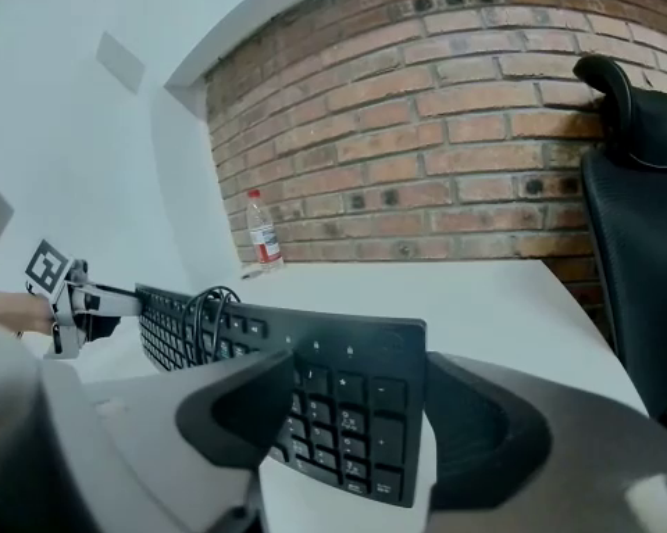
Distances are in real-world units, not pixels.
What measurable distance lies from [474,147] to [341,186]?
291 mm

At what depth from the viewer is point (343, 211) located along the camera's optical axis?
48.1 centimetres

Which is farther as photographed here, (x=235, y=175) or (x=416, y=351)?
(x=235, y=175)

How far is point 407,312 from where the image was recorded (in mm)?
285

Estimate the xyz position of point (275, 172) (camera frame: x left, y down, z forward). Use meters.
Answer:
(0.160, -0.251, 0.535)

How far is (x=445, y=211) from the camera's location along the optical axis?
1.218 ft

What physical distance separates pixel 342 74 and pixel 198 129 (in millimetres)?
539

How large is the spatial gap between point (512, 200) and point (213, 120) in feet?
2.90

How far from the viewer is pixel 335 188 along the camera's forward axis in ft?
1.54

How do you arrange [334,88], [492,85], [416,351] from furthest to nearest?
[334,88]
[492,85]
[416,351]

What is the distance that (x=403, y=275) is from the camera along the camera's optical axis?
398mm

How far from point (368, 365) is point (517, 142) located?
0.44 meters

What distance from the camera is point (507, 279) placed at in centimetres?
28.5

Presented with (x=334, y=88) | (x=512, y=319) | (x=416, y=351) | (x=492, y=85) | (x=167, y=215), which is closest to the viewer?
(x=416, y=351)

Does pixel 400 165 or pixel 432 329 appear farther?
pixel 400 165

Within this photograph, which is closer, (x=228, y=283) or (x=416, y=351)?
(x=416, y=351)

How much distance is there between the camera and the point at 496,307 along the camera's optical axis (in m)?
0.24

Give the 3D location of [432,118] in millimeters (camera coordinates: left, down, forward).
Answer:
(-181, -279, 314)

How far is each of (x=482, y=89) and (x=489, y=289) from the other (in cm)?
36.0

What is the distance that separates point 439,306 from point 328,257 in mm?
331

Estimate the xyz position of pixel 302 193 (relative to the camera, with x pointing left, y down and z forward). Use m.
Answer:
(0.082, -0.184, 0.518)

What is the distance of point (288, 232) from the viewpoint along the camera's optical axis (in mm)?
589

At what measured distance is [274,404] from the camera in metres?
0.08
